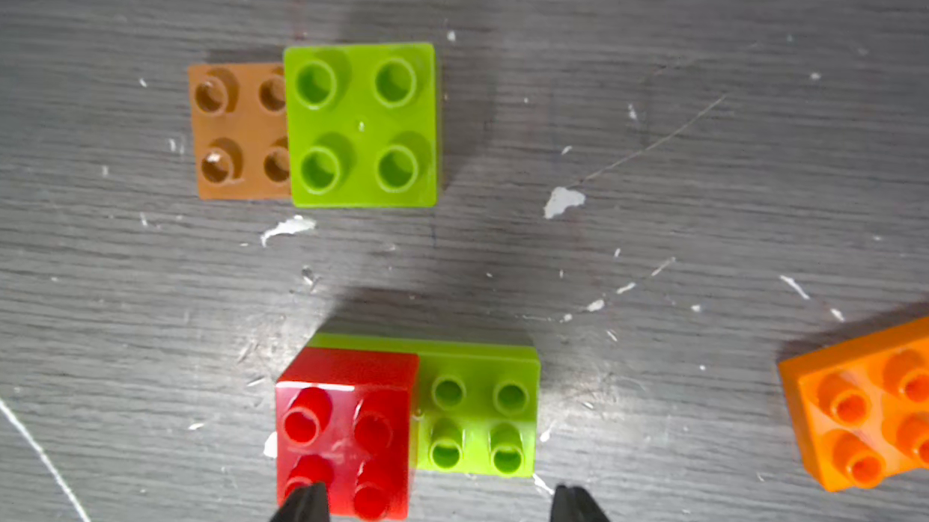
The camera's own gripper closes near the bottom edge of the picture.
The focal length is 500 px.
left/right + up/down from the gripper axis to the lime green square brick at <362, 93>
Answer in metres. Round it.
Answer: left: 0.02 metres; up: 0.06 metres
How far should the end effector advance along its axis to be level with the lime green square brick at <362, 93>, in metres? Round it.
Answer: 0.04 metres
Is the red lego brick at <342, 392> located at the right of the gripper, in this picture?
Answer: nope
